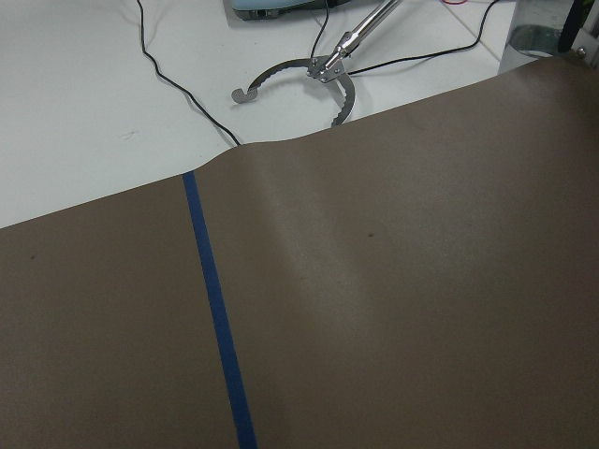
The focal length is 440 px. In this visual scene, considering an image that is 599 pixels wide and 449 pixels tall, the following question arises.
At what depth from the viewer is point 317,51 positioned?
2.029 feet

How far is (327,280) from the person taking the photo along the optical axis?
0.30m

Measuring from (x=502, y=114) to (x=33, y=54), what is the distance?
699mm

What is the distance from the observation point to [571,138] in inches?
13.76

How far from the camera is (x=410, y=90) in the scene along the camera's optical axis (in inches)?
21.98

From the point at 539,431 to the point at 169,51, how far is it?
0.65 metres

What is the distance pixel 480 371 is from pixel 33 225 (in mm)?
355

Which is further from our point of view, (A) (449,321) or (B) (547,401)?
(A) (449,321)

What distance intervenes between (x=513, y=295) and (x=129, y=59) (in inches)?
24.33

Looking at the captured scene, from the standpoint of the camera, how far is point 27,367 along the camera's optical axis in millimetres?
293

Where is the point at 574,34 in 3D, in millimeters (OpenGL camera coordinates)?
(247, 174, -390)

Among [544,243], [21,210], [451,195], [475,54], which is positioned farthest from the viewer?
[475,54]

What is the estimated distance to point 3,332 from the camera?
12.19 inches

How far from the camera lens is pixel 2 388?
28.7cm

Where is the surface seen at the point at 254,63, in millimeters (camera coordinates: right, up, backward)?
(-65, 233, -618)

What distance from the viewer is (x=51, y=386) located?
0.932 feet

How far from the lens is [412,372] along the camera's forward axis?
0.867 feet

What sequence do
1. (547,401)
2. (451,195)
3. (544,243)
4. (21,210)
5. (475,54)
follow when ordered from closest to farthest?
(547,401), (544,243), (451,195), (21,210), (475,54)

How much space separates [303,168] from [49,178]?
0.36 metres

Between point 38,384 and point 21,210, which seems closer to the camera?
point 38,384

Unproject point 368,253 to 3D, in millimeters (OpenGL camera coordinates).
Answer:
(49, -19, -312)

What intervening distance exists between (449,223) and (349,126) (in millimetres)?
126

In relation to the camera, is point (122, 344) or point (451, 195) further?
point (451, 195)
